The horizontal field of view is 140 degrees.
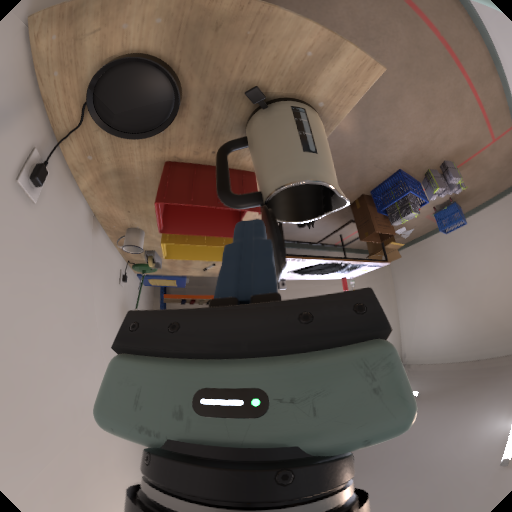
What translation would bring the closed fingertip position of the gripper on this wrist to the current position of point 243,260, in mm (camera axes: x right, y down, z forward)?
(-4, 16, -46)

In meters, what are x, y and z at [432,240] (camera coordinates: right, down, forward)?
(3.585, -0.315, 3.181)

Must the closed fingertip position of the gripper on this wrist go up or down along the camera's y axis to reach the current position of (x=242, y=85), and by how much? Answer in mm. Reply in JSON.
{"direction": "up", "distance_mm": 276}

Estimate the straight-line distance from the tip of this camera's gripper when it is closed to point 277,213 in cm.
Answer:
22.0

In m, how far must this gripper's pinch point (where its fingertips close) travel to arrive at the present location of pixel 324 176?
0.17

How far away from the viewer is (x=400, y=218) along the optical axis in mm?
1840

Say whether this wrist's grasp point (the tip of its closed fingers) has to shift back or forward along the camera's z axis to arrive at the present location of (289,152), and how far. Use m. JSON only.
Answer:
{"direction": "forward", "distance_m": 0.116}

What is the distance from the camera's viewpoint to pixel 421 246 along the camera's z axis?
11.285 ft

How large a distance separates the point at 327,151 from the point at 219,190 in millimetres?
183

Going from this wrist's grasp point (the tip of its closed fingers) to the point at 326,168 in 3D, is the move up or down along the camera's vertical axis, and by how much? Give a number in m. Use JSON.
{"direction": "up", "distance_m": 0.111}

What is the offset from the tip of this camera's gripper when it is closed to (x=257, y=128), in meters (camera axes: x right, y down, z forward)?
(0.005, -0.203, 0.158)

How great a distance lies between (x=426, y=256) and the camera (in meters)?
3.32

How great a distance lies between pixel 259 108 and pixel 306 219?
0.733 feet

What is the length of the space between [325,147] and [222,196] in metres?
0.18

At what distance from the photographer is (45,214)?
295 millimetres

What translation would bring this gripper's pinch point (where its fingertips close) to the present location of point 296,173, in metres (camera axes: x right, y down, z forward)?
(0.057, -0.096, 0.108)

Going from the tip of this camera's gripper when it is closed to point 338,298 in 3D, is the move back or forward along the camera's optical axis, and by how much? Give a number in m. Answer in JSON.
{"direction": "back", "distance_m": 0.089}

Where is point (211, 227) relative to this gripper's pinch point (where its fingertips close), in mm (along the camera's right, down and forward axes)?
(-121, -65, 415)

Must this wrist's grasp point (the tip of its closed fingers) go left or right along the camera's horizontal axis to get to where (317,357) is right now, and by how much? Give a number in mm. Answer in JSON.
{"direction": "right", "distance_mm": 19}

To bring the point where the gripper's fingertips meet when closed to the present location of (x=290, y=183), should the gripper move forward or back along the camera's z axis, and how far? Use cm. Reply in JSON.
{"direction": "forward", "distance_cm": 10.8}
